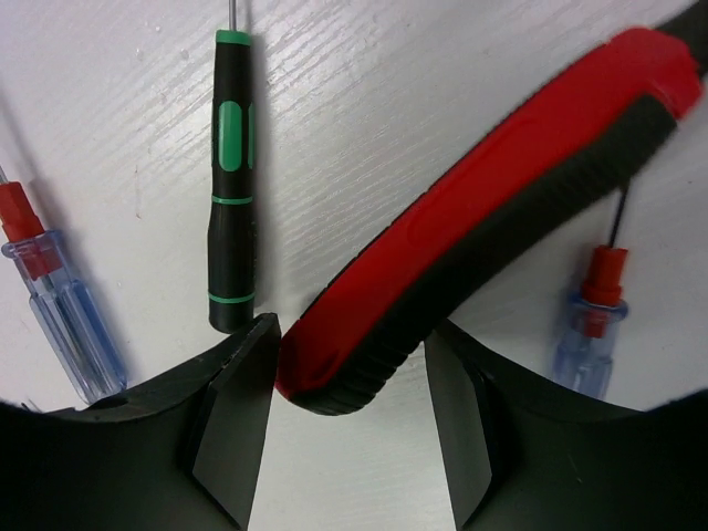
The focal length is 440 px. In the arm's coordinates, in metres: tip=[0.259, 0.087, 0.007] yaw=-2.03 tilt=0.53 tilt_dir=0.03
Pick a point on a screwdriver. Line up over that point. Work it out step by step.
Screwdriver: pixel (232, 227)
Where the gripper would land: (350, 324)
Error right in the image ≈ -0.038 m
Error up in the image ≈ 0.034 m
Image right, in the arm's axes = (cos(yaw), sin(yaw)) = (cos(-2.03), sin(-2.03)) = (-0.443, -0.896)
Image up, in the arm's axes = (-sin(yaw), cos(yaw)) = (0.896, -0.443)
Move = error right * image right + error up * image up = -0.038 * (-0.443, -0.896) + 0.034 * (0.896, -0.443) = (0.047, 0.019) m
New position = tip + move = (0.259, 0.087) + (0.047, 0.019) = (0.306, 0.106) m
Length of the move = sqrt(0.047^2 + 0.019^2) = 0.051 m
Lined up to begin with (within 0.02 m)? 0.051 >= 0.02, so no
